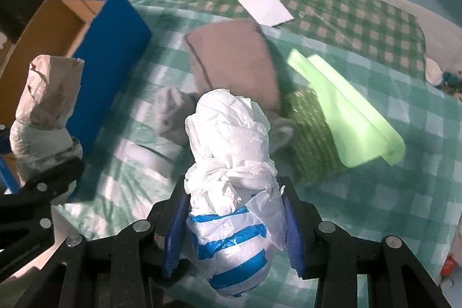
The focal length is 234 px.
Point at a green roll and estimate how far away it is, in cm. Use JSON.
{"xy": [315, 137], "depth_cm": 24.8}
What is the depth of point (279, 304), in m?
0.212
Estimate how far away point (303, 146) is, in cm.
24.8
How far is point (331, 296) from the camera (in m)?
0.044
